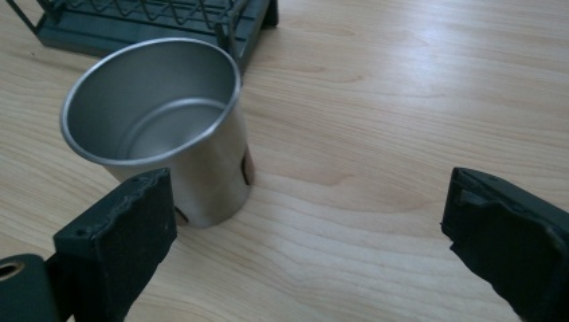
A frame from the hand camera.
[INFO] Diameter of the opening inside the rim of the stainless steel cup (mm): 74
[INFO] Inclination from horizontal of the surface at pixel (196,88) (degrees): 83
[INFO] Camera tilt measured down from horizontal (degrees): 57
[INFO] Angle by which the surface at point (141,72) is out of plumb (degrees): 9
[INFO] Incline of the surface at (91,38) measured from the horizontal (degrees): 22
